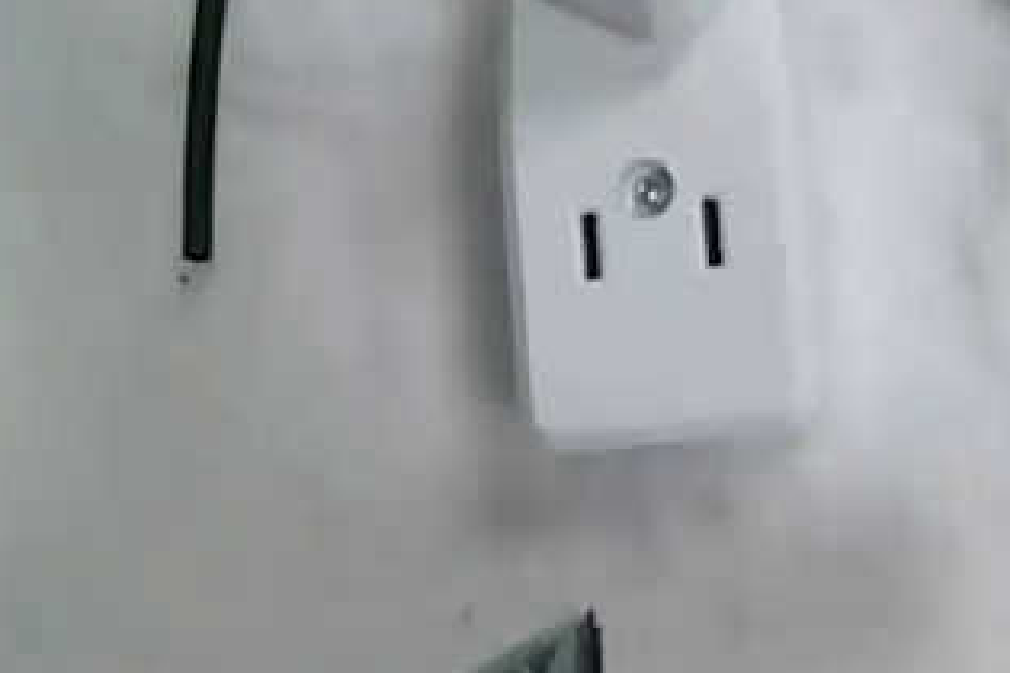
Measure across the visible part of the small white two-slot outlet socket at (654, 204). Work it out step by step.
Physical size ≈ 3.8 cm
Opposite edges: (642, 43), (673, 439)
Apparent size = √((673 - 642)² + (439 - 43)²) = 397 px
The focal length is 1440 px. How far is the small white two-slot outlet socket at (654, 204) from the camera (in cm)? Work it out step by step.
Distance = focal length × physical size / apparent size = 1440 × 3.8 / 397 = 13.8 cm
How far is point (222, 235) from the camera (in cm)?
17.4
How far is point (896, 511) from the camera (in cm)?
15.1
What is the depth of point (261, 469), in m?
0.171
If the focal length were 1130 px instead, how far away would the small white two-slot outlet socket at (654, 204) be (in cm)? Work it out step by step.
Distance = focal length × physical size / apparent size = 1130 × 3.8 / 397 = 10.8 cm
